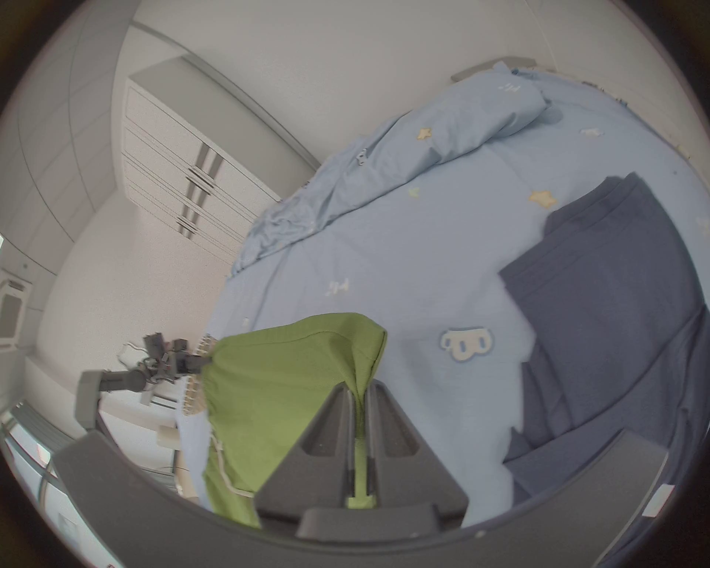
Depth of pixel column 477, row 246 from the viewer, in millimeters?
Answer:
About 205 mm from the camera.
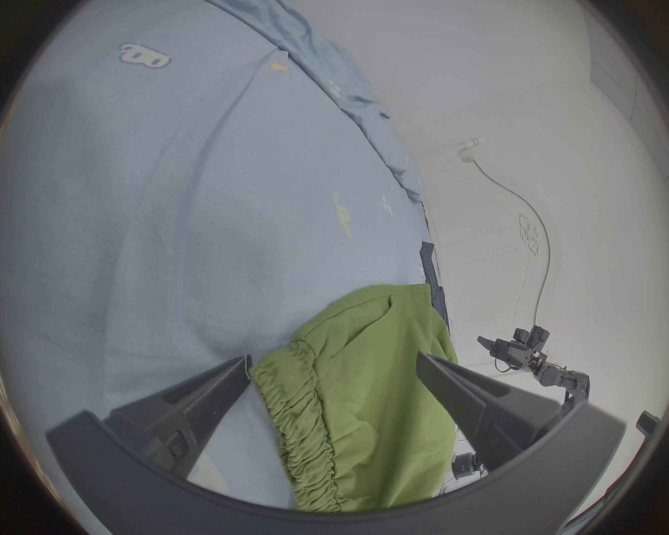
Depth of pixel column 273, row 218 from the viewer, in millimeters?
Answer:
About 108 mm from the camera.
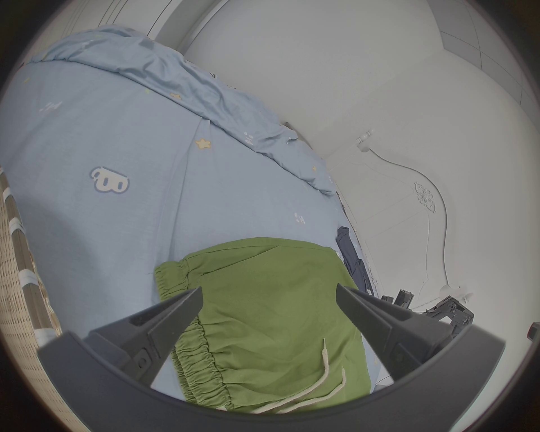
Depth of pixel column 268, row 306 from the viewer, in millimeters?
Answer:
About 173 mm from the camera.
